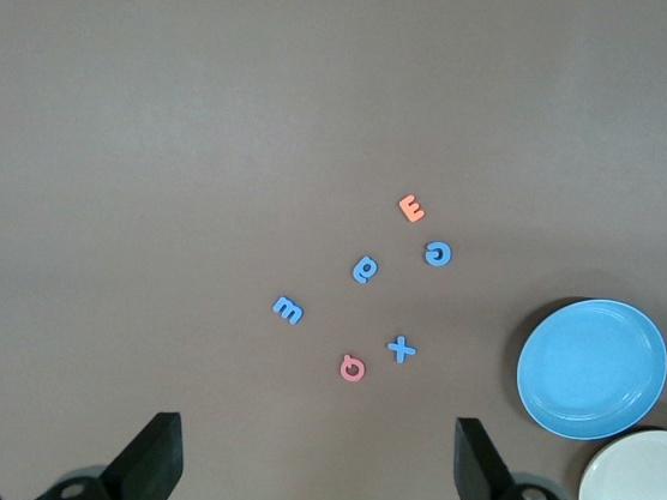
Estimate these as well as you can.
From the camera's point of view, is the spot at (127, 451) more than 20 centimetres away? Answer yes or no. no
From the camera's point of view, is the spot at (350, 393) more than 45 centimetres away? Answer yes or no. yes
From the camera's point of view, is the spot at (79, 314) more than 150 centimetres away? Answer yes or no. no
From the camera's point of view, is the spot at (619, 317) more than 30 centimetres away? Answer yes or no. yes
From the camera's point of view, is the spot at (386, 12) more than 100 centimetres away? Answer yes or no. no
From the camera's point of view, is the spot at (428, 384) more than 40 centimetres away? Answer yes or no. yes
